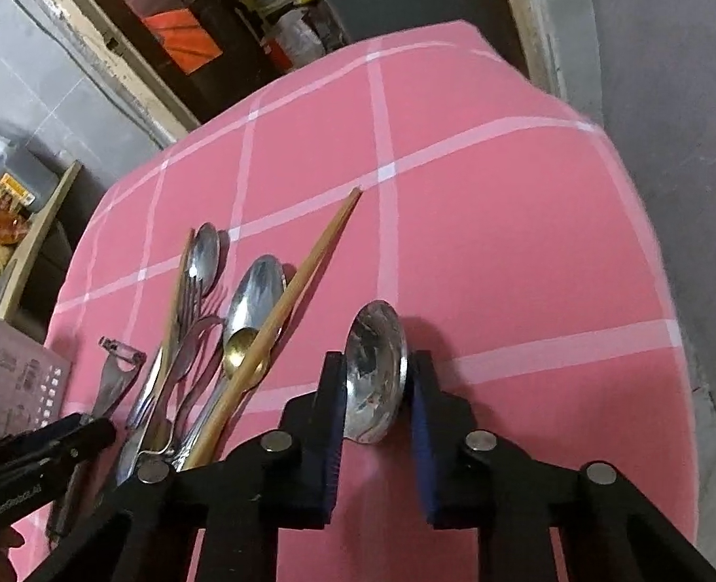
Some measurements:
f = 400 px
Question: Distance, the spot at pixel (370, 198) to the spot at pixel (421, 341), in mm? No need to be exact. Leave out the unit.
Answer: 80

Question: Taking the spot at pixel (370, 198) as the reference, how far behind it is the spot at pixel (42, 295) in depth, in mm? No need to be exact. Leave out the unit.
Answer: 522

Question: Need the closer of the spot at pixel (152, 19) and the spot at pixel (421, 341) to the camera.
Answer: spot at pixel (421, 341)

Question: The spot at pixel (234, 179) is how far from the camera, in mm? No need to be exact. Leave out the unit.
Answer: 253

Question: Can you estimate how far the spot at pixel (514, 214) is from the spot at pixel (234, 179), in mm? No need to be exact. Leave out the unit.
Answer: 186

